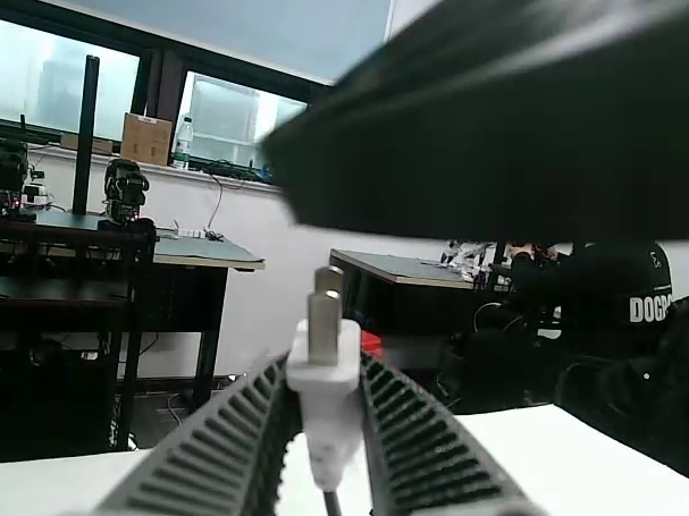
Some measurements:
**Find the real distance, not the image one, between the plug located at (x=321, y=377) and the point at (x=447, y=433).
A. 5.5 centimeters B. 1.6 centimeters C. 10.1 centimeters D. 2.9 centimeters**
D

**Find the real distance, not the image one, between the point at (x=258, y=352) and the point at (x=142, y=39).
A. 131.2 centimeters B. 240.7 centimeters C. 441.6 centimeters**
A

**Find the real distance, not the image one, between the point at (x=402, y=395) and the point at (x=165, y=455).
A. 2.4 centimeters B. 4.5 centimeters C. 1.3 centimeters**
B

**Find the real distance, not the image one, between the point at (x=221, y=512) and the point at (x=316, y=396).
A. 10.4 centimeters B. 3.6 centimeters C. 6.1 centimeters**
B

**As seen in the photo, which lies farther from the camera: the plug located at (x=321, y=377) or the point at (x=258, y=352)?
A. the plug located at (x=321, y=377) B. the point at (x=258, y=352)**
B

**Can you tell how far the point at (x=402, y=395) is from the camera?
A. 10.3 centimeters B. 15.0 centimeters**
A

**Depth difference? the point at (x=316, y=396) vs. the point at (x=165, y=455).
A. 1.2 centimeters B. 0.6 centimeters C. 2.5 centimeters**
C

